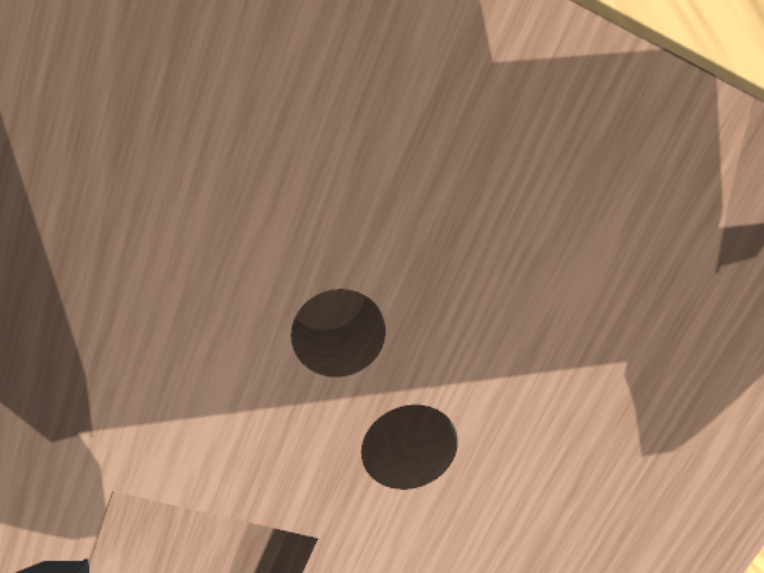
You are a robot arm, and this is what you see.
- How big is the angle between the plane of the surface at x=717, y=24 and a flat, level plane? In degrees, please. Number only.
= 0
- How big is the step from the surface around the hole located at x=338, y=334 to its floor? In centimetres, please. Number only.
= 2.1
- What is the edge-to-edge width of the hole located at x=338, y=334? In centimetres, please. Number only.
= 1.6
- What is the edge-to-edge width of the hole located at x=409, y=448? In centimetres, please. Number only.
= 1.8
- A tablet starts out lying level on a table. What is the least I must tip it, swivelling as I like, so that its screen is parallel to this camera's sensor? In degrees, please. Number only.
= 21
